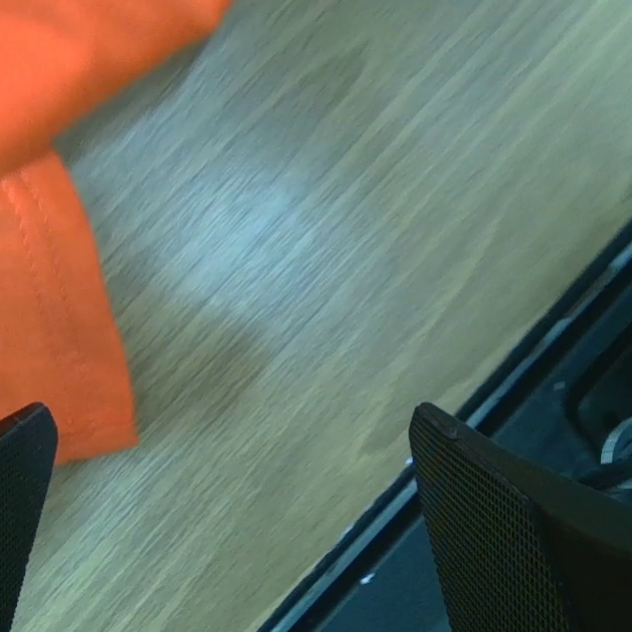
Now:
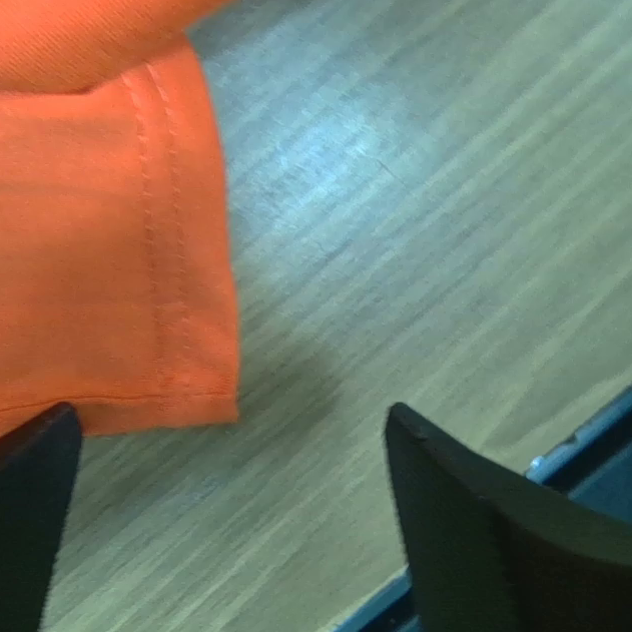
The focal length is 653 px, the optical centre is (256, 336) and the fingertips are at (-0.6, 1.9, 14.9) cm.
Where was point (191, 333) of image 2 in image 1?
[89, 378]
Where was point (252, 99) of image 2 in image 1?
[120, 186]
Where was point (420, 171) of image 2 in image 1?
[265, 228]
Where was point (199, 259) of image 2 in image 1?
[85, 316]
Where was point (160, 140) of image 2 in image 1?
[37, 226]
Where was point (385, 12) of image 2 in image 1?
[218, 111]
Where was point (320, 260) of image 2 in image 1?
[194, 307]
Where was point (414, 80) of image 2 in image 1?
[250, 158]
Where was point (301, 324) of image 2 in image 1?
[187, 360]
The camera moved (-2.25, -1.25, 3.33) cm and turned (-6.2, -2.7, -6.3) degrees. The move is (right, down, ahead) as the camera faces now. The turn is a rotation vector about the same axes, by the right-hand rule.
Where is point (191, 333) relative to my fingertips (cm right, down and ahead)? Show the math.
Same point in image 1: (89, 378)
Lens distortion: small
With the camera's turn undone = (89, 378) rotated by (6.2, 2.7, 6.3) degrees = (122, 291)
Disparity in x = 122 - 191 = -69 px
Pixels from centre = 122 - 256 = -134 px
Depth = (focal length * move right - pixels from centre * move ahead) / disparity = (653 * (-2.25) - (-134) * 3.33) / (-69) = (-1469.25 - (-446.22)) / (-69) = -1023.03 / (-69) = 14.8 cm
Right of the camera = (x - centre x) * depth / focal length = (191 - 256) * 14.8 / 653 = -1.5 cm
Down from the camera = (y - centre y) * depth / focal length = (333 - 336) * 14.8 / 653 = -0.1 cm
Offset = (right, down, depth) - fingertips = (-1.5, -0.1, 14.8) - (-0.6, 1.9, 14.9) = (-0.9, -2.0, -0.1) cm
Between the fingers? maybe
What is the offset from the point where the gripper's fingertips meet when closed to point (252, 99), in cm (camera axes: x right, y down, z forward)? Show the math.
Same point in image 1: (120, 186)
Lens distortion: small
With the camera's turn undone = (120, 186) rotated by (6.2, 2.7, 6.3) degrees = (169, 98)
Disparity in x = 169 - 252 = -83 px
Pixels from centre = 169 - 256 = -87 px
Depth = (focal length * move right - pixels from centre * move ahead) / disparity = (653 * (-2.25) - (-87) * 3.33) / (-83) = (-1469.25 - (-289.71)) / (-83) = -1179.54 / (-83) = 14.2 cm
Right of the camera = (x - centre x) * depth / focal length = (252 - 256) * 14.2 / 653 = -0.1 cm
Down from the camera = (y - centre y) * depth / focal length = (99 - 336) * 14.2 / 653 = -5.2 cm
Offset = (right, down, depth) - fingertips = (-0.1, -5.2, 14.2) - (-0.6, 1.9, 14.9) = (0.5, -7.1, -0.7) cm
Between the fingers? no
